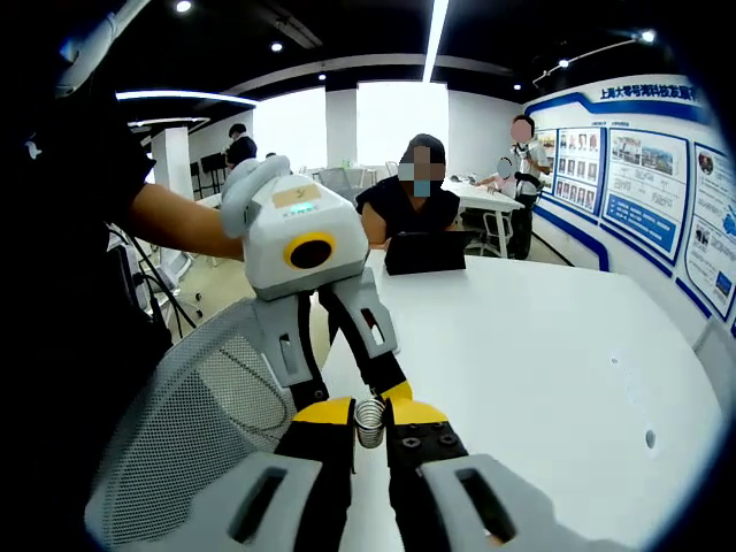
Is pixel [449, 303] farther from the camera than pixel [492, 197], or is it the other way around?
pixel [492, 197]
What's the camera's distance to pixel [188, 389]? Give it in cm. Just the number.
19.3
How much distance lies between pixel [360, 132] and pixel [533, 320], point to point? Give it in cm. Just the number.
452.7
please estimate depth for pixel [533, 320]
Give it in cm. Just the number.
44.6
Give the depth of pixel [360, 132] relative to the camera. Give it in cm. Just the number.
387.9
